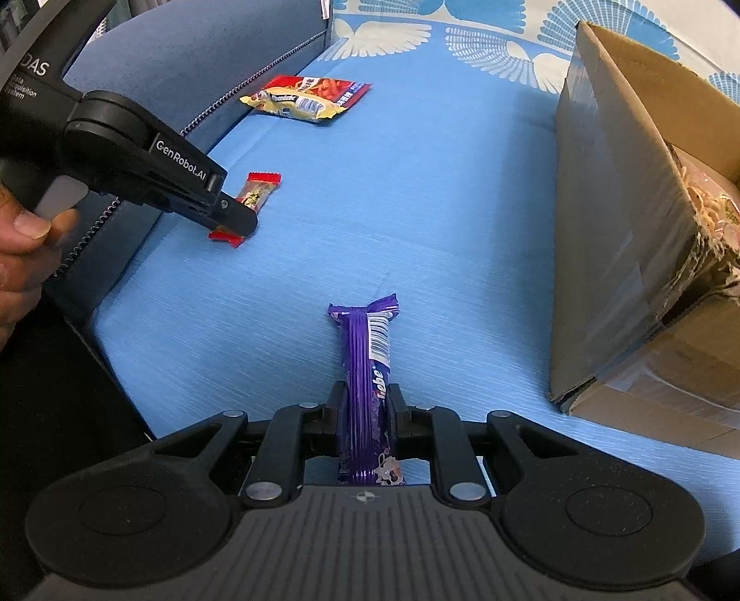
The direct distance between the purple Alpenliebe candy stick seen at (367, 370) and the surface at (179, 83) works out to 32 centimeters.
Along the camera's viewing axis, the purple Alpenliebe candy stick seen at (367, 370) is 14 centimeters out.
The distance from the camera to the surface at (481, 198) is 25 centimeters.
The actual distance between the surface at (354, 94) and the surface at (375, 74) is close to 9 centimeters.
